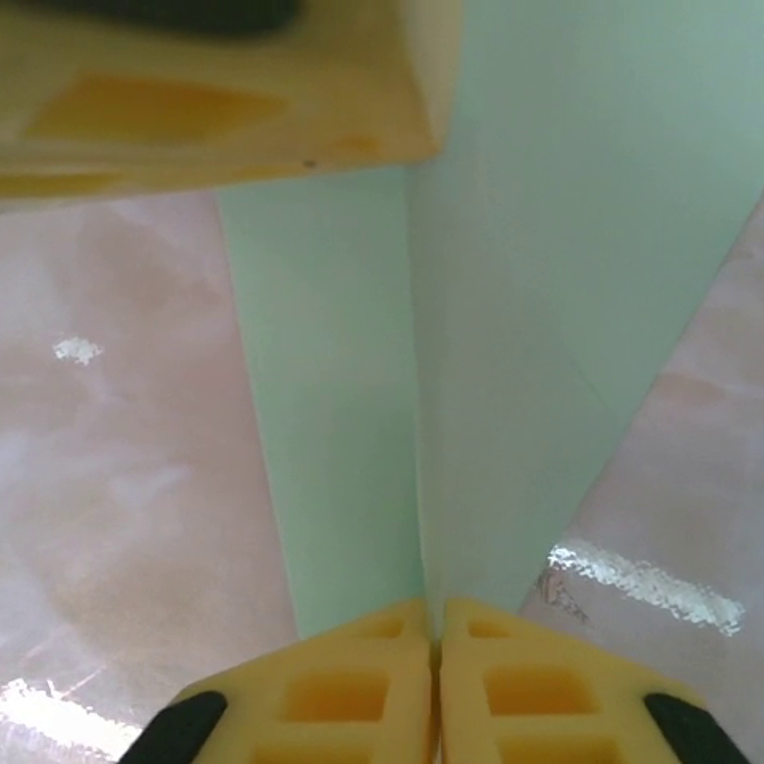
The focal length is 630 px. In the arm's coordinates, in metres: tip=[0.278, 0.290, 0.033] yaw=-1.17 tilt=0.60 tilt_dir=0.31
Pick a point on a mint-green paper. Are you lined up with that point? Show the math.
Mint-green paper: at (623, 128)
Spot straight below the gripper: (428, 592)
Error right in the image ~ 0.042 m
Error up in the image ~ 0.096 m
Image right, in the arm's axes = (cos(yaw), sin(yaw)) = (cos(-1.17), sin(-1.17)) = (0.390, -0.921)
Image up, in the arm's axes = (-sin(yaw), cos(yaw)) = (0.921, 0.390)
Move = error right * image right + error up * image up = 0.042 * (0.390, -0.921) + 0.096 * (0.921, 0.390) = (0.105, -0.001) m
New position = tip + move = (0.278, 0.290) + (0.105, -0.001) = (0.383, 0.289) m
Length of the move = sqrt(0.105**2 + (-0.001)**2) = 0.105 m
Lined up (within 0.02 m)? 0.105 >= 0.02, so no
